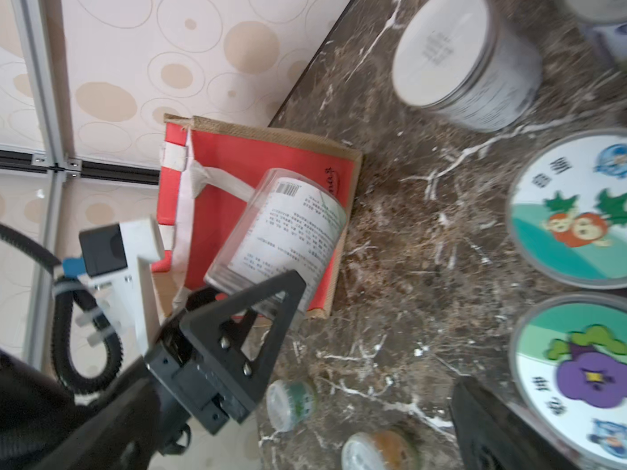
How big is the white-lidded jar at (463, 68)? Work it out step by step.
True size: about 12.5 cm
Endpoints: (413, 17), (515, 120)
Size in pixels = sqrt((515 - 413)^2 + (120 - 17)^2) = 145 px
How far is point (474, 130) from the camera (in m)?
0.299
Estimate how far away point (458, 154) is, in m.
0.324
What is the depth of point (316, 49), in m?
0.591
